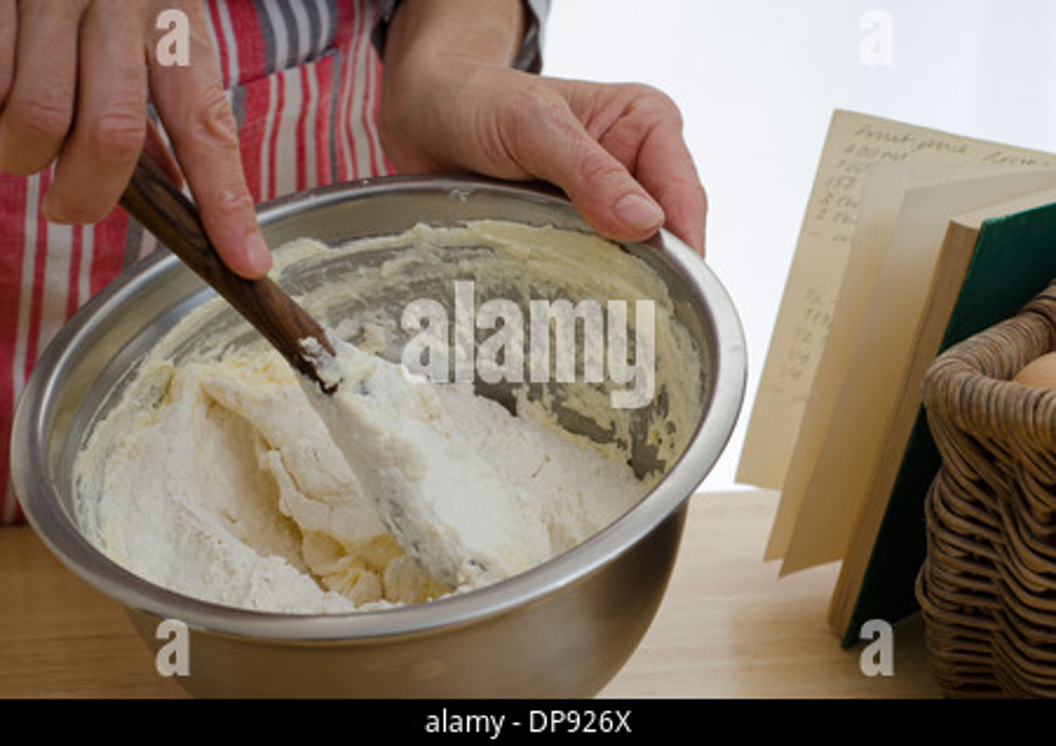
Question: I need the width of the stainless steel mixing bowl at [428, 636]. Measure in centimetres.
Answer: About 23.1cm.

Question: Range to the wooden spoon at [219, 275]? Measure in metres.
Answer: About 0.654m.

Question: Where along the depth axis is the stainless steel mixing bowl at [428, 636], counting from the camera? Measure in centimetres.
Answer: About 56.3cm.

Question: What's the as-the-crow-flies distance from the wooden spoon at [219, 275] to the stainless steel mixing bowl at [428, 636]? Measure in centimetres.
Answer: About 17.4cm.

